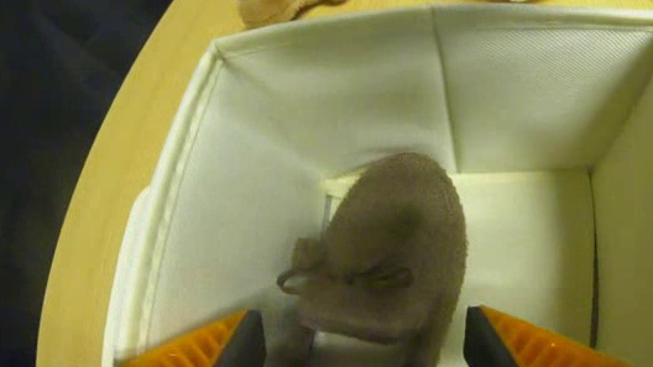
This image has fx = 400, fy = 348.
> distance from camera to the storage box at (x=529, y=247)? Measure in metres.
around 0.232 m
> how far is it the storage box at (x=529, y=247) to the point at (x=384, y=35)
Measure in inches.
around 6.9 in
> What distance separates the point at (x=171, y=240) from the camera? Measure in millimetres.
around 146 mm
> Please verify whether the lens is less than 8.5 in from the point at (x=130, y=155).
no
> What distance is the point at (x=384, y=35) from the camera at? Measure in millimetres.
around 152 mm
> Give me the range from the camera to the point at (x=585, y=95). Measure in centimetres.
around 15.7 cm
